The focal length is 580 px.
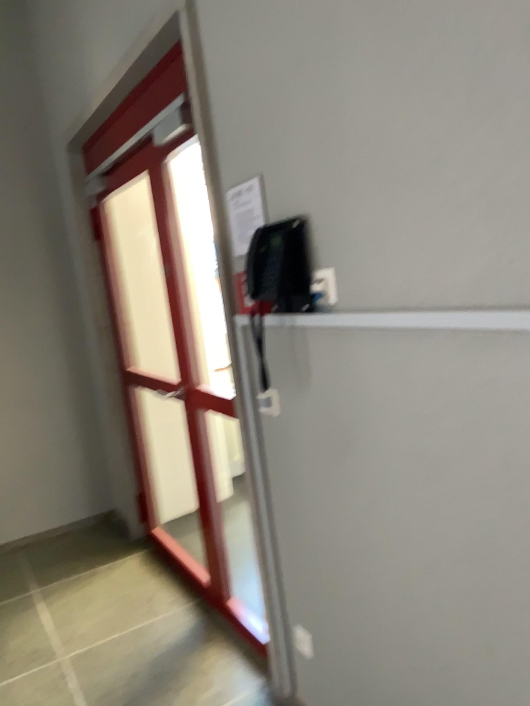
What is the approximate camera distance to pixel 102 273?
10.7ft

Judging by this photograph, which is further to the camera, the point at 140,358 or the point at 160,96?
the point at 140,358

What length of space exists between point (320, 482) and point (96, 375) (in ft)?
8.61

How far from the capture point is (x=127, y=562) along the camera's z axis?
11.0 ft

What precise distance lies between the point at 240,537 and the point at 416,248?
2719 millimetres

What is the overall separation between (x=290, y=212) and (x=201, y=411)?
124cm

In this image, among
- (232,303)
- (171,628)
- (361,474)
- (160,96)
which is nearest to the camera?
(361,474)

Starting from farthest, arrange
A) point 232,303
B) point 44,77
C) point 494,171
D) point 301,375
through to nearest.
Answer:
1. point 44,77
2. point 232,303
3. point 301,375
4. point 494,171

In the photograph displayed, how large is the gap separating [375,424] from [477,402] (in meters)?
0.33

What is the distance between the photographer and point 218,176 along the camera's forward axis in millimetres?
1858

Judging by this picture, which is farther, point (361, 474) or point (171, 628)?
point (171, 628)

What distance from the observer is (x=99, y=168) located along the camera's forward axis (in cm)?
312

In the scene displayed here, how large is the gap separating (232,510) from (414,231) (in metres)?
3.13

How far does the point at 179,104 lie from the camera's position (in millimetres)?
2076

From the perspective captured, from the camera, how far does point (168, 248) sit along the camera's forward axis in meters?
2.50

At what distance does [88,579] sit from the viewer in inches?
127

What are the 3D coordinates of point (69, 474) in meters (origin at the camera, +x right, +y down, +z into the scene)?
(-1.32, 0.83, 3.92)

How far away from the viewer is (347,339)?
145cm

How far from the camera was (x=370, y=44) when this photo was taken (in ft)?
3.91

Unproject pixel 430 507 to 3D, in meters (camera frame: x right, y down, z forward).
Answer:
(0.36, 0.35, 1.29)

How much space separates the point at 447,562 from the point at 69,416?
314 cm

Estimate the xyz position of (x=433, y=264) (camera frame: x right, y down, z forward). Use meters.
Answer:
(0.33, -0.17, 1.16)
